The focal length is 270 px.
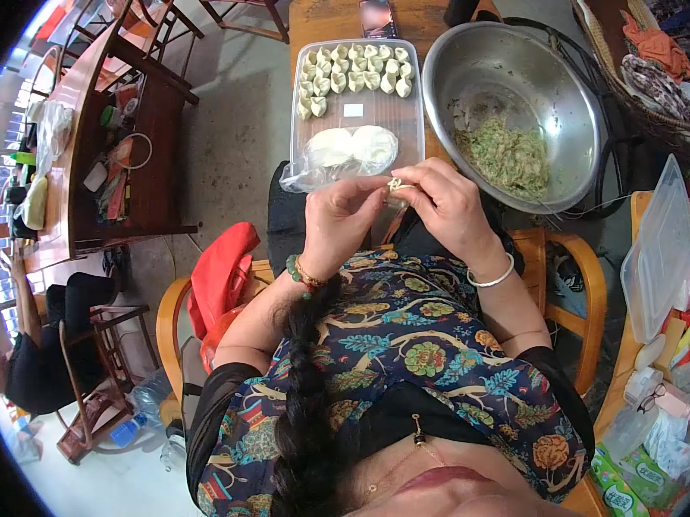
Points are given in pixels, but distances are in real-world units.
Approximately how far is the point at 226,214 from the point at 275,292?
3.060ft

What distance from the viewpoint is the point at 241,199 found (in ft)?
3.537

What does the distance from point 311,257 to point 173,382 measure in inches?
23.46

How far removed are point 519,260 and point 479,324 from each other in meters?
0.418

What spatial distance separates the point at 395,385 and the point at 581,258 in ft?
1.928

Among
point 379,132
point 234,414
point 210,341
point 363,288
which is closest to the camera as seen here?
point 234,414

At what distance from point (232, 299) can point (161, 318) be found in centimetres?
21.0

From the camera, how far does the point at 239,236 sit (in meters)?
0.738

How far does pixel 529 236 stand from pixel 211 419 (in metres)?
0.787

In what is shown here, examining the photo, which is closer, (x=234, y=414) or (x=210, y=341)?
(x=234, y=414)

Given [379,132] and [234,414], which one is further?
[379,132]

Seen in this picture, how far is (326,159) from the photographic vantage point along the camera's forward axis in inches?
18.11

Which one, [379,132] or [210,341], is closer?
[379,132]

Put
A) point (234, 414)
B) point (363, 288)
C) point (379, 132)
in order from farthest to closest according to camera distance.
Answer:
1. point (379, 132)
2. point (363, 288)
3. point (234, 414)

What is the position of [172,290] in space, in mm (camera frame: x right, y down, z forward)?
(-466, 87, 601)

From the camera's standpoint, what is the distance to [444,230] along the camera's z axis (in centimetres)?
26.0

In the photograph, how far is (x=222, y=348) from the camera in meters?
0.343

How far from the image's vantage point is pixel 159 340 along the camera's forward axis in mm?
542

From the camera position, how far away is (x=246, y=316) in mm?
338

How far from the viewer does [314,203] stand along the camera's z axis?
262 mm

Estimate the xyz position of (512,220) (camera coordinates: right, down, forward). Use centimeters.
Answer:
(72.5, -16.3, 97.9)

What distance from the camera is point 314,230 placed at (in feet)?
0.884

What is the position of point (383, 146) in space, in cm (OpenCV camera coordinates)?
(6.1, -18.1, 40.1)
